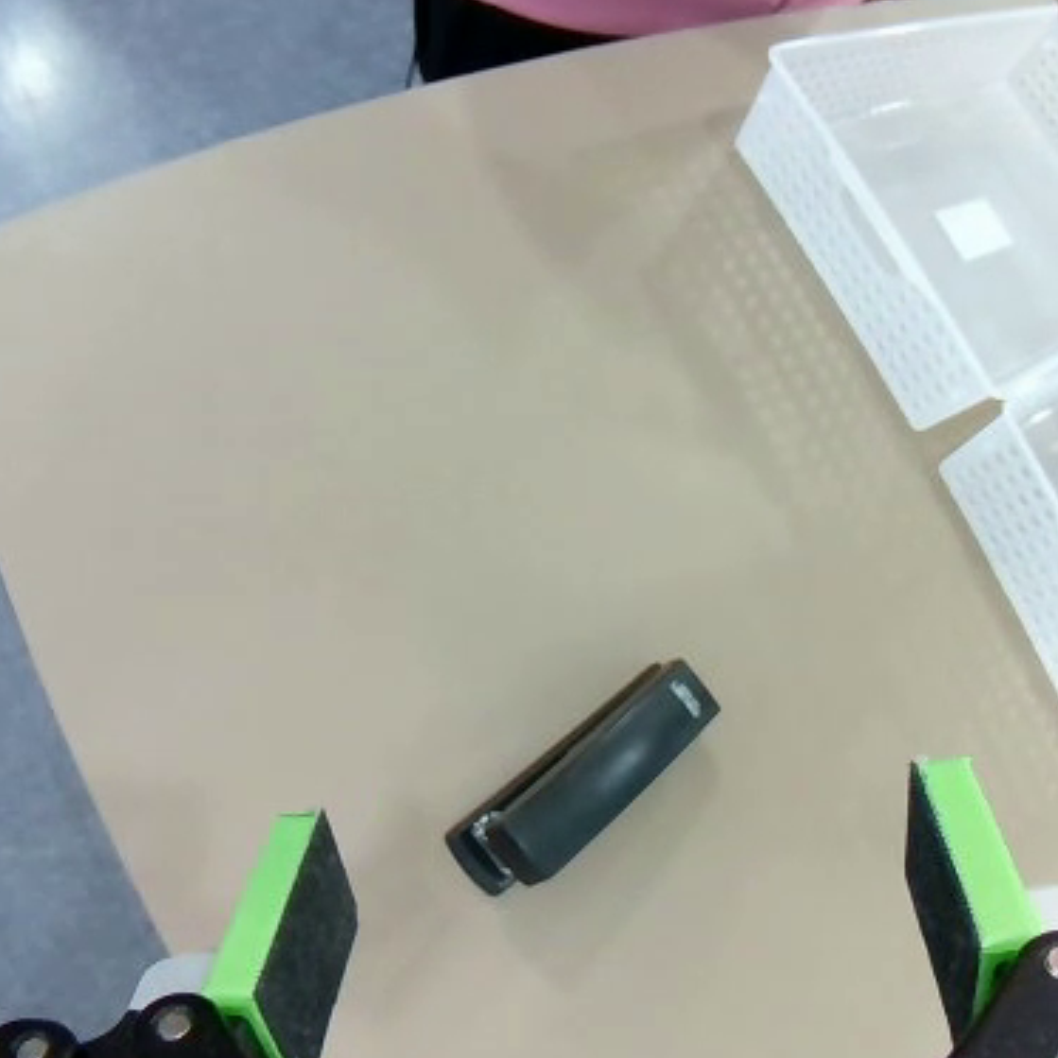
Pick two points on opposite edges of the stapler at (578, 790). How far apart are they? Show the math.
Physical size ≈ 12.1 cm
Endpoints: (472, 877), (705, 687)
Size in pixels = √((705 − 472)² + (877 − 687)²) = 301 px
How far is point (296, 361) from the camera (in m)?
0.45
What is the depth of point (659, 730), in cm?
39.8
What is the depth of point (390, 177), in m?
0.49
